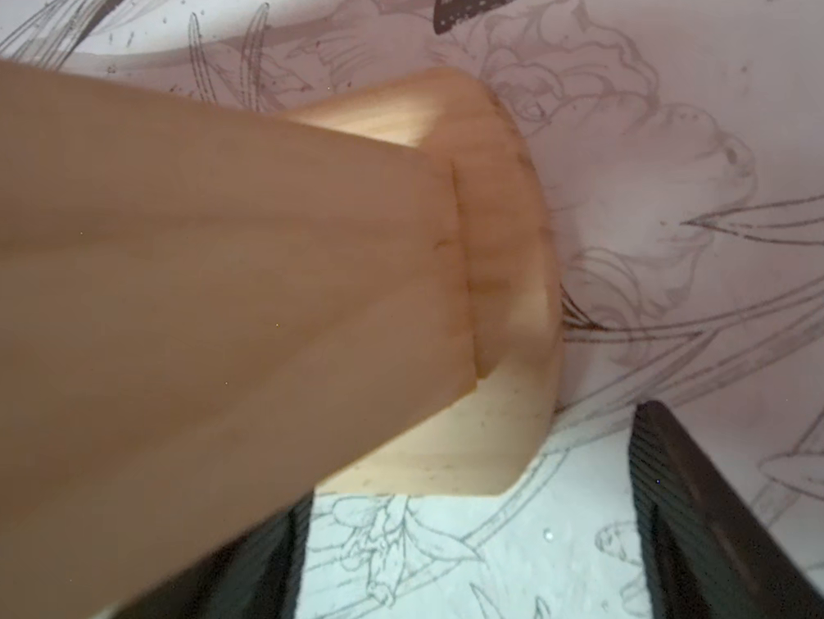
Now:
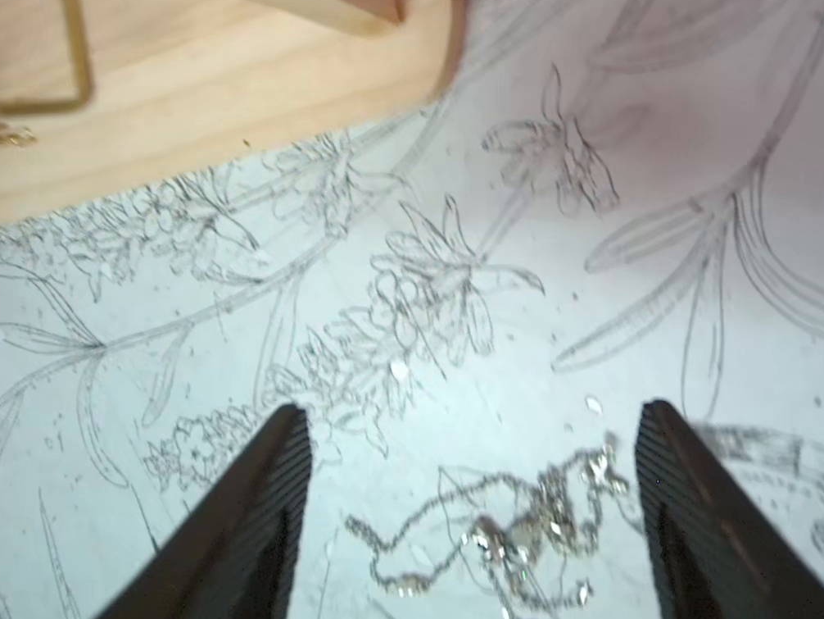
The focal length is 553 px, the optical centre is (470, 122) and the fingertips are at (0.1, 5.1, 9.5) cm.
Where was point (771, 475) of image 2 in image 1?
out of view
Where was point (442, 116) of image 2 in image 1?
[531, 482]
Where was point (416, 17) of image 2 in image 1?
[505, 370]
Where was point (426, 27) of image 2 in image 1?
[520, 387]
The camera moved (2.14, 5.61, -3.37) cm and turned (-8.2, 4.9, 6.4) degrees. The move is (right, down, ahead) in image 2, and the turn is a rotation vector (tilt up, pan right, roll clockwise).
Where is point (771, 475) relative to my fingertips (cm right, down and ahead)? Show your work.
Same point in image 1: out of view, so can't triangulate
Depth by eye ≈ 14.2 cm
Right of the camera ≈ 7.7 cm
Down from the camera ≈ 8.5 cm
Offset = (right, down, depth) - fingertips = (7.7, 8.5, 14.2) - (0.1, 5.1, 9.5) = (7.6, 3.4, 4.7) cm
Between the fingers? no
